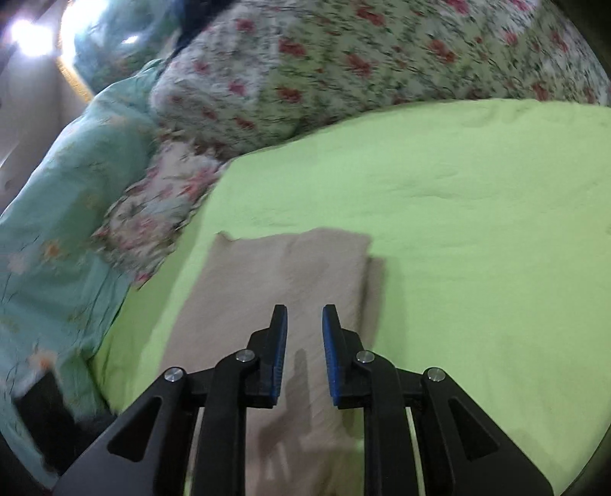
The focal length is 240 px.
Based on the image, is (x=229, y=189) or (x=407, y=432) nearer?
(x=407, y=432)

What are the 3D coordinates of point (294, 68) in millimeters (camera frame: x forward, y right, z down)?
(319, -13, -319)

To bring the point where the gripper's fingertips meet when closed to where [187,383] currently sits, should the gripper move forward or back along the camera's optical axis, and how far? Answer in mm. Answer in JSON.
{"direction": "back", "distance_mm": 63}

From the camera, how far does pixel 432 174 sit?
0.797 ft

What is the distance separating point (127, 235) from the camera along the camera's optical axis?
498 millimetres

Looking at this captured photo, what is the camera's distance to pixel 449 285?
0.18 m

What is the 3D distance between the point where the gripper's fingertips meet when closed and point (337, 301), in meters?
0.06

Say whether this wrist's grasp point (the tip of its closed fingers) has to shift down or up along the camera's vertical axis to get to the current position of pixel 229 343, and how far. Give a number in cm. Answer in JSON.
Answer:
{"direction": "down", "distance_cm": 4.8}

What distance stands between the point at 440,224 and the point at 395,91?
0.27m

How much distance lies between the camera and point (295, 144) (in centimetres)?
43.6

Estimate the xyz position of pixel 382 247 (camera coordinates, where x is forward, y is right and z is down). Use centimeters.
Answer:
(23.8, 8.4, -0.5)

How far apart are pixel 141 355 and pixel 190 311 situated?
0.26 metres

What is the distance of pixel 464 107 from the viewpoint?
25.0 cm

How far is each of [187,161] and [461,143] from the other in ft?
1.99

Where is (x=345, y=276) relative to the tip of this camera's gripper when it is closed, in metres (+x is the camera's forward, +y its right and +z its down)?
(0.062, 0.035, -0.017)

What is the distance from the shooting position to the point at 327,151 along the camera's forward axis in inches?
14.47

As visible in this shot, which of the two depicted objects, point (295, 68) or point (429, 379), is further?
point (295, 68)

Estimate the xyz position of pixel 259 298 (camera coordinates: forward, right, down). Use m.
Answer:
(0.220, -0.040, 0.044)

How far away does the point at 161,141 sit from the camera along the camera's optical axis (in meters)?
0.55

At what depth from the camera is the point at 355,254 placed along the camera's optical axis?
20.0 centimetres

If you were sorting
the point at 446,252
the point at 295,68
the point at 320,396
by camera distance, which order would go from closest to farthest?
the point at 320,396 → the point at 446,252 → the point at 295,68

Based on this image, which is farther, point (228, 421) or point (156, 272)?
point (156, 272)

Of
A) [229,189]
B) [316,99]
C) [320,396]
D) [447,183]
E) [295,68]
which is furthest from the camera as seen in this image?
[229,189]

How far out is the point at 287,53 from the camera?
0.955ft

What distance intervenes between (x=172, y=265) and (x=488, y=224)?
58.9cm

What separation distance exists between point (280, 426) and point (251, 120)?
520 millimetres

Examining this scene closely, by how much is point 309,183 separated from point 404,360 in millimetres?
280
